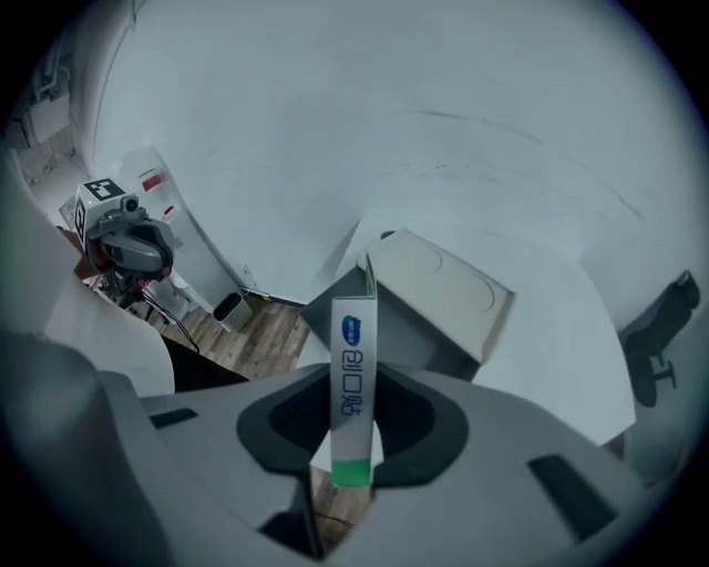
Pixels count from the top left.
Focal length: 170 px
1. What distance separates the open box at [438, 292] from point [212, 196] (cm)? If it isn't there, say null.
About 93.8cm
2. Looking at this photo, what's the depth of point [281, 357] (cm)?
About 94.9cm
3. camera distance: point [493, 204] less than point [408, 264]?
No
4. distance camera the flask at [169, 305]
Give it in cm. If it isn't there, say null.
null
